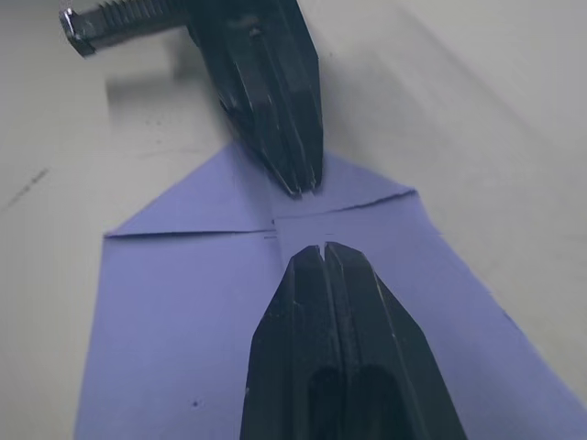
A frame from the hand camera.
<question>So how far away from us is pixel (193, 107) in this picture?
[A] 15.3 cm [B] 27.5 cm</question>
<answer>[A]</answer>
<question>So how far away from us is pixel (408, 72) in this picture?
[A] 17.4 cm [B] 10.5 cm</question>
<answer>[A]</answer>
<question>So how far away from us is pixel (460, 95) in this picture?
[A] 32.7 cm [B] 63.9 cm [C] 16.7 cm</question>
<answer>[C]</answer>
<question>So how far away from us is pixel (308, 163) in this picture?
[A] 12.2 cm [B] 18.6 cm</question>
<answer>[A]</answer>
<question>So how far away from us is pixel (295, 291) in this picture?
[A] 7.0 cm [B] 14.7 cm [C] 3.4 cm</question>
<answer>[A]</answer>
<question>So how far away from us is pixel (367, 78) in this picture?
[A] 17.0 cm [B] 30.0 cm [C] 53.0 cm</question>
<answer>[A]</answer>
<question>Tell me the distance between the camera and pixel (127, 134).
[A] 26.3 cm [B] 7.9 cm [C] 14.4 cm</question>
<answer>[C]</answer>
<question>Based on this photo, what's the distance between pixel (193, 107) and pixel (367, 78)?
[A] 8.1 cm [B] 5.5 cm</question>
<answer>[A]</answer>
